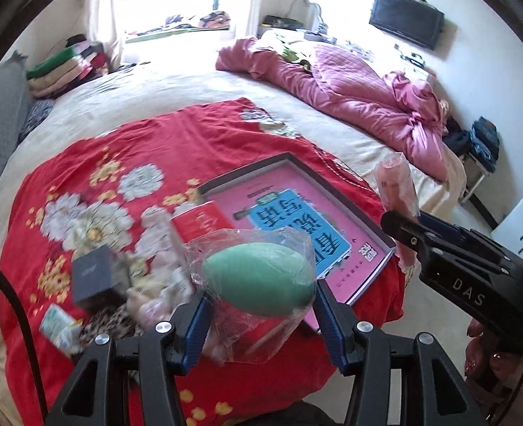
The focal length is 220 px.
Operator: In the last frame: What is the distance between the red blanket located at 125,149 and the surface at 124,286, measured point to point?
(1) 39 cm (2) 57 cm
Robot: (1)
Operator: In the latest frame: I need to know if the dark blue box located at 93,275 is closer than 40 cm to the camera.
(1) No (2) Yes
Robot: (2)
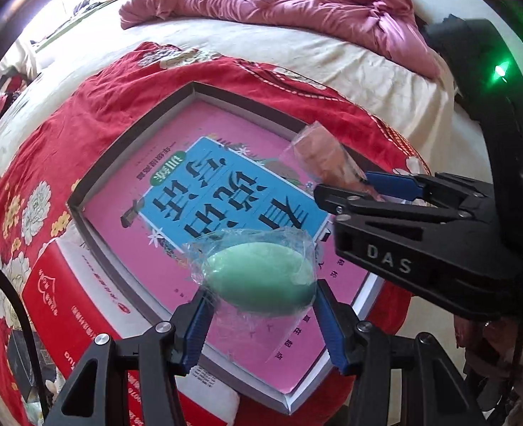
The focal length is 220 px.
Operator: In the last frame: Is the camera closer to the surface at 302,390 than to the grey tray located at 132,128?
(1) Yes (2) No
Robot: (1)
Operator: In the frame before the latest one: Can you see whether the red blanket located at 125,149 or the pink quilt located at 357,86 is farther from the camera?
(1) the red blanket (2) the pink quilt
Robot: (2)
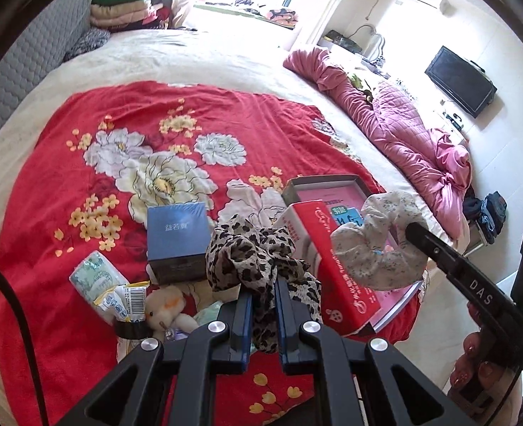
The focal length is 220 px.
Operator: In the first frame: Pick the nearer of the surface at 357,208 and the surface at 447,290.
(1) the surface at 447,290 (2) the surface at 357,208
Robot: (1)
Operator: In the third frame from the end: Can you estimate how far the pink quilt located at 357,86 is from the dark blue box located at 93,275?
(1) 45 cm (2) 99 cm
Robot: (2)
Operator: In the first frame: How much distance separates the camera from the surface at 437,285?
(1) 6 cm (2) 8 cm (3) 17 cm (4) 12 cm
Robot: (2)
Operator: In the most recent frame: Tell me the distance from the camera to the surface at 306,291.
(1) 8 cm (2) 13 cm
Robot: (2)
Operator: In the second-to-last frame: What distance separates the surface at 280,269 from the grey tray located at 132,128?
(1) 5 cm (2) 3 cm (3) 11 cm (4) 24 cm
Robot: (4)
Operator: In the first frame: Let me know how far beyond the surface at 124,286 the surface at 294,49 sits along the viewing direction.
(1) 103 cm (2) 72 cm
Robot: (2)
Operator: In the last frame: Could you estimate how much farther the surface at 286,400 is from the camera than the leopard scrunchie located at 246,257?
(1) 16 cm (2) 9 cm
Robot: (2)
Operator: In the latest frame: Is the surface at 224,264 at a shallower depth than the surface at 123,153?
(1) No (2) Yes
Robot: (2)
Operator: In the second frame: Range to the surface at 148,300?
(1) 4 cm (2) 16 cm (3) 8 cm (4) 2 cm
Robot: (2)
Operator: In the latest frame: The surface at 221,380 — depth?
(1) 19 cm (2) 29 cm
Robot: (1)
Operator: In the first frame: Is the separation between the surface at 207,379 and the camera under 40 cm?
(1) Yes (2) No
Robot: (1)
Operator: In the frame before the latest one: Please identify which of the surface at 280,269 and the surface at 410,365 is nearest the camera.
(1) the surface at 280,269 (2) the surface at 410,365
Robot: (2)
